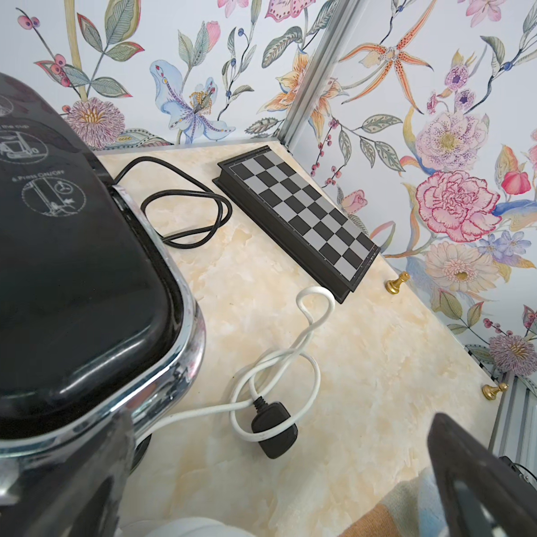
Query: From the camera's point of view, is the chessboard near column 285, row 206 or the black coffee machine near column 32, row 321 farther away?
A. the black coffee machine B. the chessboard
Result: B.
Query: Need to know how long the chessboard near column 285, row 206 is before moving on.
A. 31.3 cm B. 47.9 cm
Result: A.
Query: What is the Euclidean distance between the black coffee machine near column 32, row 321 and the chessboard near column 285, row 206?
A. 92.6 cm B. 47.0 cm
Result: B.
